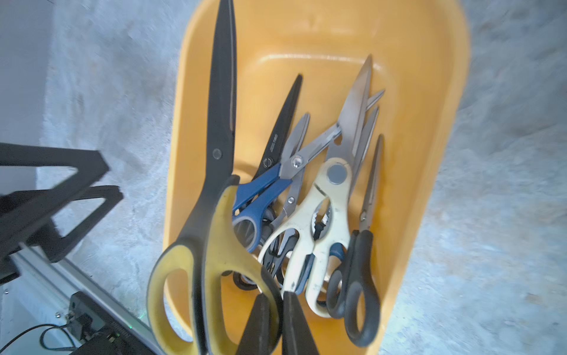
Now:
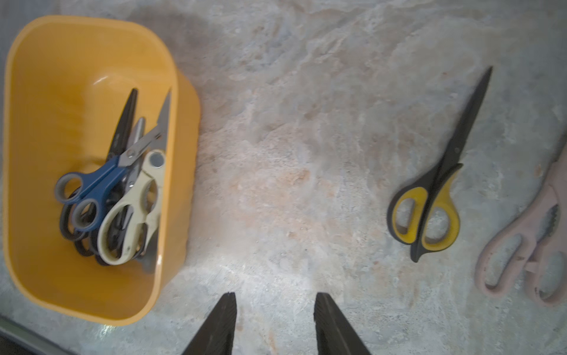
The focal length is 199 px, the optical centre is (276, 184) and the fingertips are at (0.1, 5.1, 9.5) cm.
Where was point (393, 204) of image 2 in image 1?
out of view
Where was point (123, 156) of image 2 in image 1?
[286, 164]
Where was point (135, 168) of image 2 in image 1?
[296, 182]
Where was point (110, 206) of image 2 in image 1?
[265, 226]
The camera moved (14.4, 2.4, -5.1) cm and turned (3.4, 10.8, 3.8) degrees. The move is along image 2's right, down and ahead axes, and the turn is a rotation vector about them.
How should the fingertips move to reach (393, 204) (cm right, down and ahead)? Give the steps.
Same point in image 1: out of view, so can't triangulate
Depth ≈ 19.8 cm
Right of the camera ≈ 11.6 cm
Down from the camera ≈ 1.8 cm
Offset = (right, down, depth) − fingertips = (11.6, 1.8, 19.8) − (0.1, 5.1, 9.5) = (11.5, -3.3, 10.3) cm
Between the fingers? no
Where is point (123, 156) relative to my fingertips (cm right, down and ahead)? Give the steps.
Same point in image 1: (286, 164)
Lens distortion: small
With the camera's turn undone = (286, 164) rotated by (-3.4, -10.8, -3.8) degrees = (247, 176)
Disparity in x = 247 − 123 = 124 px
Pixels from centre = 247 − 276 = -29 px
Depth = (focal length × move right − pixels from centre × move ahead) ÷ disparity = (199 × 14.4 − (-29) × (-5.1)) ÷ 124 = (2865.6 − 147.9) ÷ 124 = 2717.7 ÷ 124 = 21.9 cm
Right of the camera ≈ -16.9 cm
Down from the camera ≈ -2.9 cm
Offset = (right, down, depth) − fingertips = (-16.9, -2.9, 21.9) − (0.1, 5.1, 9.5) = (-17.0, -8.0, 12.4) cm
Between the fingers? no
